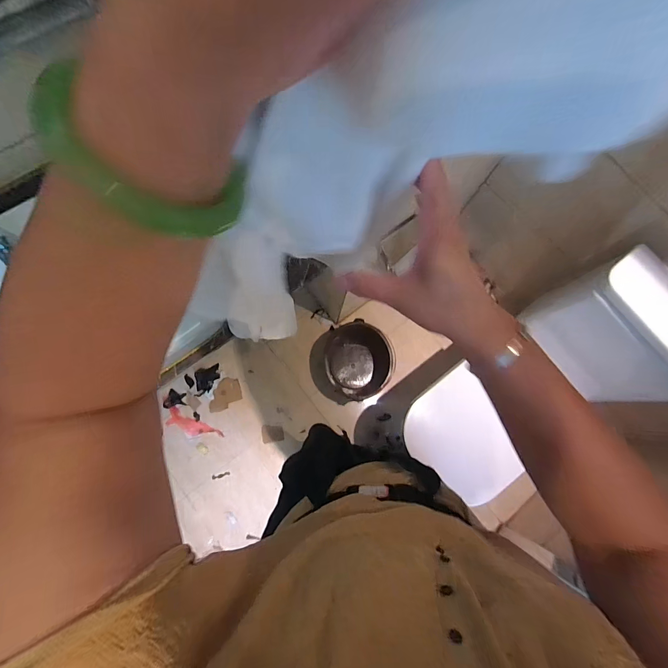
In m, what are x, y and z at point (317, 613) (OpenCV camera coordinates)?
(-0.010, 0.173, 0.212)

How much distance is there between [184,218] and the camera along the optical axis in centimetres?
13.8

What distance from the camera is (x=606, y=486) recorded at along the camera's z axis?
26.2 cm

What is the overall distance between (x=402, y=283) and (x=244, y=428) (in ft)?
4.068

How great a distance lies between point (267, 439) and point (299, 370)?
0.302 meters

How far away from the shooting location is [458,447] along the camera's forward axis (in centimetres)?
94.4

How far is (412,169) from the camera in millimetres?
257

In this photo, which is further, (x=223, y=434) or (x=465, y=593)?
(x=223, y=434)

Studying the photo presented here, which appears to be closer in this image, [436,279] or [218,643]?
[218,643]

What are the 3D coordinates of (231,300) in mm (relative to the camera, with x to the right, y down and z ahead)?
(-226, -73, 759)

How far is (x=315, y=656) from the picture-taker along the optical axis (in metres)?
0.189

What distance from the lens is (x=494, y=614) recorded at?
0.228 metres

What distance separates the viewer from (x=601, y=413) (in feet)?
4.006

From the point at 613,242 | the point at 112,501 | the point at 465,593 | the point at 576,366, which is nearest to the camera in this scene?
the point at 112,501

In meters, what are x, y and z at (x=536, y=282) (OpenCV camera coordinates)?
(0.695, -0.176, 1.175)

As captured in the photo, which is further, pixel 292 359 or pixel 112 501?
pixel 292 359

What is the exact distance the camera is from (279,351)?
56.75 inches

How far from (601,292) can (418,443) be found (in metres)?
0.575

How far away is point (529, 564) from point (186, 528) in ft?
4.211

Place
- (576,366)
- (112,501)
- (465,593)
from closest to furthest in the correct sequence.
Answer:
(112,501) → (465,593) → (576,366)

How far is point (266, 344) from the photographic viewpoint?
1436mm

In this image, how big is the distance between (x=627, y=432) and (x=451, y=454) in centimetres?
71.8

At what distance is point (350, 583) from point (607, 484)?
0.207 metres
